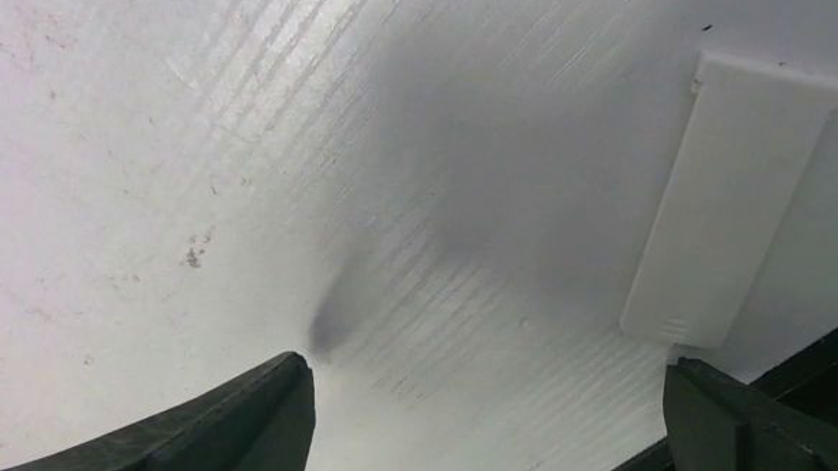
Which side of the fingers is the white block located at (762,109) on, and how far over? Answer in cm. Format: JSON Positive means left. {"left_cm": -5.2}
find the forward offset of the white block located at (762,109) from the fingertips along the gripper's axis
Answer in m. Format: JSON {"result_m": 0.017}
